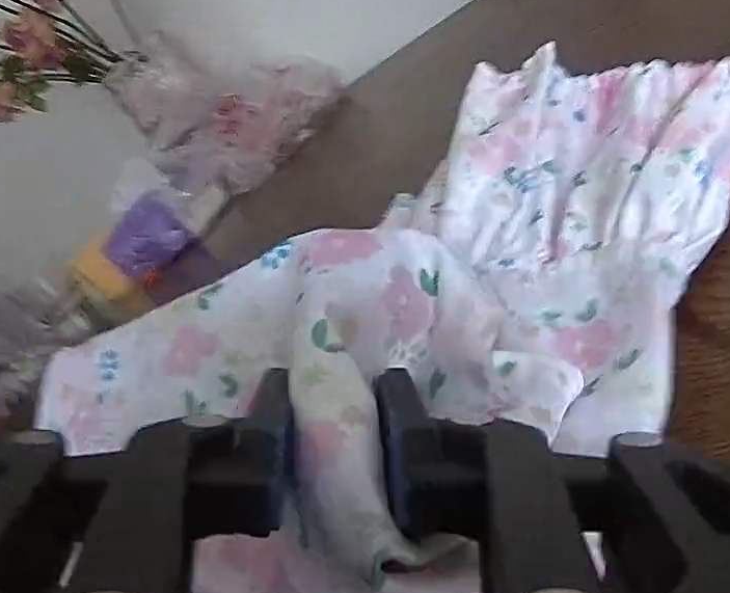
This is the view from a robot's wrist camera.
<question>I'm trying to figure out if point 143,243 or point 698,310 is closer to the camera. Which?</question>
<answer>Point 698,310</answer>
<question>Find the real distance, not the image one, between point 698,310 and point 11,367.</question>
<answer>263.0cm</answer>
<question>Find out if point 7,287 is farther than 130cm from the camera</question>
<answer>Yes</answer>
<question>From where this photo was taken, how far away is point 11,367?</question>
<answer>247.4cm</answer>
